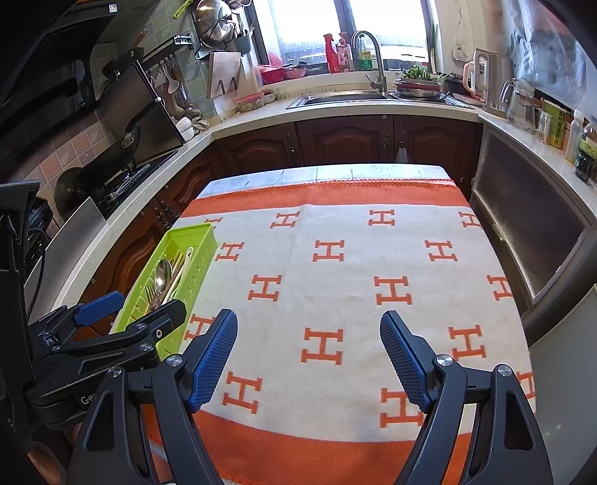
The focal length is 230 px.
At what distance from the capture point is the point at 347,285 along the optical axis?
0.302m

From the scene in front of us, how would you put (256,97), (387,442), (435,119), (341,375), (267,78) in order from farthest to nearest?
(267,78)
(256,97)
(435,119)
(341,375)
(387,442)

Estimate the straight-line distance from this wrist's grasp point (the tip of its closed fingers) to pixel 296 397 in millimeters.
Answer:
141

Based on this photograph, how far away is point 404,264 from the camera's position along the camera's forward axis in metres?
0.307

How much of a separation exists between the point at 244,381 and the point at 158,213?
0.581m

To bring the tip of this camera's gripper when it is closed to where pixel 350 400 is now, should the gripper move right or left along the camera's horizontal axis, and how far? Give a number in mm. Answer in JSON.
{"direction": "right", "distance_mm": 42}

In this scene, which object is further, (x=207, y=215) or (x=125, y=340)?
(x=207, y=215)

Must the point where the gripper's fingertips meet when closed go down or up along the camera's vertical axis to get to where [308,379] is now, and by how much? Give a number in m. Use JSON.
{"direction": "down", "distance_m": 0.097}

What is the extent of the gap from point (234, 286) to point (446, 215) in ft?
1.265

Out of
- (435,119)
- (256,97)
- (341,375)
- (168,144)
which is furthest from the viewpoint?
(256,97)

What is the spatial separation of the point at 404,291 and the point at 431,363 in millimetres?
221

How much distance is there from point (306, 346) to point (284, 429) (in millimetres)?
102

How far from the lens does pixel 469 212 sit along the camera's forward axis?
35.6cm

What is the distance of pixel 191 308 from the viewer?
0.312m

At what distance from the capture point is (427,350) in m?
0.079

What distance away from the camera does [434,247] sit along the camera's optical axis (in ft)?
1.042

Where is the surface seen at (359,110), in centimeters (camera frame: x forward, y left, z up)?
(68.1, -18.0, 51.7)

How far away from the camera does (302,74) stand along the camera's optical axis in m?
1.019

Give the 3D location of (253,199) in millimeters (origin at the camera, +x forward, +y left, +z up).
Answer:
(498, 125, 130)

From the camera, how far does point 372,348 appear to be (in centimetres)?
23.6

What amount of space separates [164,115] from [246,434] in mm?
971

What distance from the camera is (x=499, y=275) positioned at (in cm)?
25.5

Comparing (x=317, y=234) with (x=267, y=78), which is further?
(x=267, y=78)

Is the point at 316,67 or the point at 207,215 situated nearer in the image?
the point at 207,215

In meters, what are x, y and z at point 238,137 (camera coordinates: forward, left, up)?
(0.807, 0.286, 0.481)

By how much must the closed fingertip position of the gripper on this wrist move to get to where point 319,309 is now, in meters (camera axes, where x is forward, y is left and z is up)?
(0.155, -0.013, -0.030)

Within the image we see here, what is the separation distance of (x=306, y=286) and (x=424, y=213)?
25.0cm
